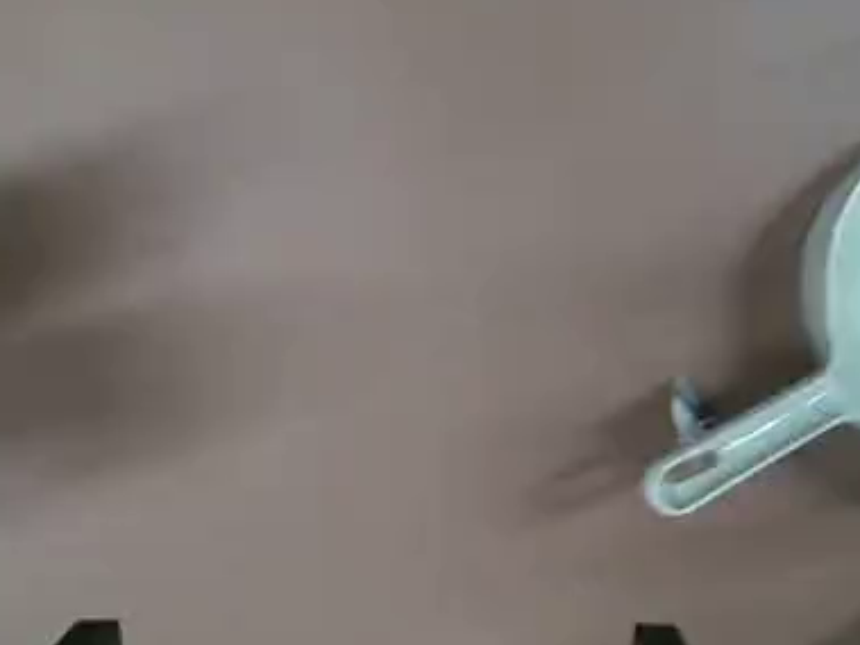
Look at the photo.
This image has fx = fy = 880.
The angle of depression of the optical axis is 84°.
